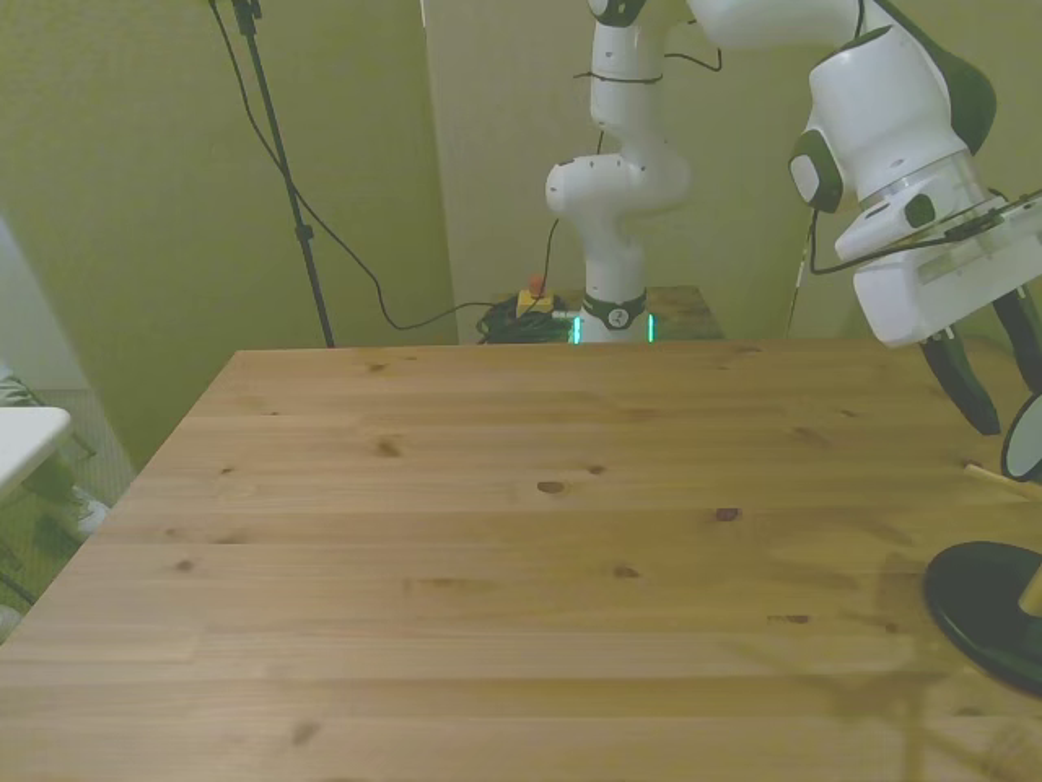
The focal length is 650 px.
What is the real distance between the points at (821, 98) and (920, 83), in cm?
7.6
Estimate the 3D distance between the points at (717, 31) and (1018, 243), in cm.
37.7
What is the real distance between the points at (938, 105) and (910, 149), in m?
0.040
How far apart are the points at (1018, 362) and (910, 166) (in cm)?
20.9
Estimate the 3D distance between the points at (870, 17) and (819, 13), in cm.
4.9
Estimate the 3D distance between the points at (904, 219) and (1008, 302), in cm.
15.7
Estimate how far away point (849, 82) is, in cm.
53.6
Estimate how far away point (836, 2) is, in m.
0.660
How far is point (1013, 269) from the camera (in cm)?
55.6
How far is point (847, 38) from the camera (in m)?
0.682
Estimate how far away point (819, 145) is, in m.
0.595
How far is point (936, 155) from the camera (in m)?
0.517
